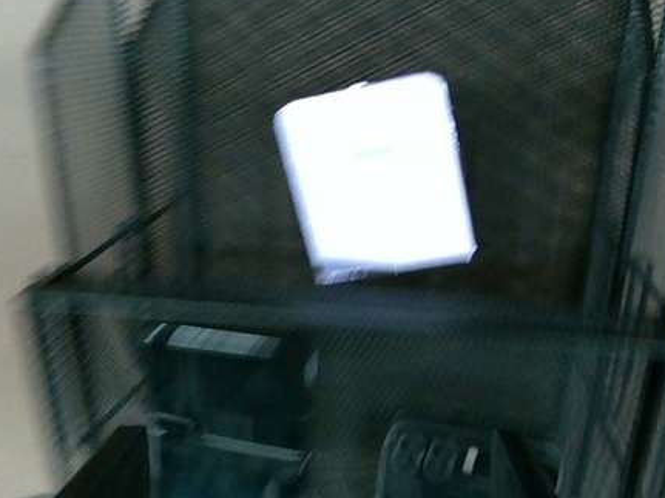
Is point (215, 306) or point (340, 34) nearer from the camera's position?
point (215, 306)

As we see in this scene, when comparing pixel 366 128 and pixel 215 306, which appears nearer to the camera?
pixel 215 306

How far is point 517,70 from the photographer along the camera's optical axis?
1.013ft

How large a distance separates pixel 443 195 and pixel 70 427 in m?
0.19

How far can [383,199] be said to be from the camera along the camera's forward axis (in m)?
0.28

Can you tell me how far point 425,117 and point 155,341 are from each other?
164 mm

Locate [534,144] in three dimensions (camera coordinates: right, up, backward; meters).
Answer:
(0.111, 0.058, -0.321)

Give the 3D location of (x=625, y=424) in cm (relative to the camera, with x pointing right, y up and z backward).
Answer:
(12.7, -7.6, -25.3)

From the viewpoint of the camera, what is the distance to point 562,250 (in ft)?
1.11

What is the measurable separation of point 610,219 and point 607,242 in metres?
0.01

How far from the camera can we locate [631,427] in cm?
24.6

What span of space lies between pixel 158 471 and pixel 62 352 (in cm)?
9.5

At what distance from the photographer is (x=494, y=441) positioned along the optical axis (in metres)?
0.14

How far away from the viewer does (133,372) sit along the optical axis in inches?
11.93

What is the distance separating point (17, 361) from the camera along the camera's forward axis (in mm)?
439

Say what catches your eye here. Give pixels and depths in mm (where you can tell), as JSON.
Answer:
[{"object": "black slab", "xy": [230, 460]}, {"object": "white phone", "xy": [374, 174], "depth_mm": 276}]

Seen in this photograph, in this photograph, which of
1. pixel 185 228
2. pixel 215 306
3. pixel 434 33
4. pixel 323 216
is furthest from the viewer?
pixel 185 228

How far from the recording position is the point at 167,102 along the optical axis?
0.33 metres
